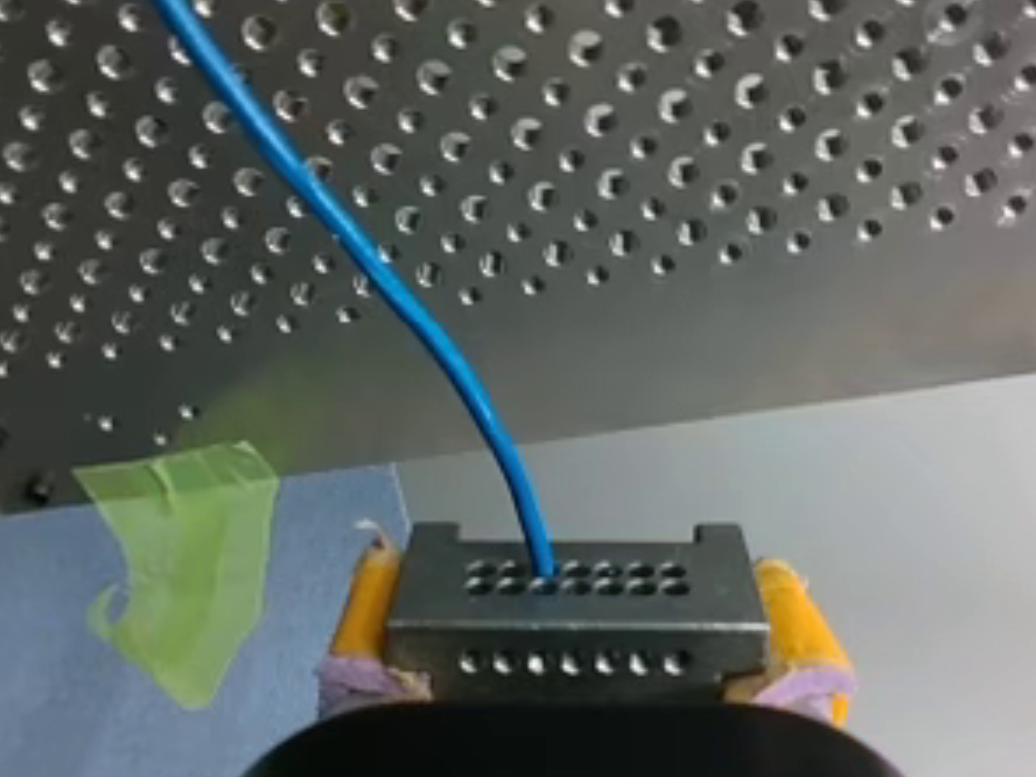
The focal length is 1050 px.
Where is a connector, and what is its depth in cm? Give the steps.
Location: (572, 600)
Edges: (390, 610), (764, 610)
Size in the image = 764 - 390 = 374 px
Actual size ≈ 4.0 cm
Distance from the camera = focal length * actual size / size in the image = 1050 * 4.0 / 374 = 11.2 cm
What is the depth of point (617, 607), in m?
0.114
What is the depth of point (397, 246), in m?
0.313
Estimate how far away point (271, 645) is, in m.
0.572
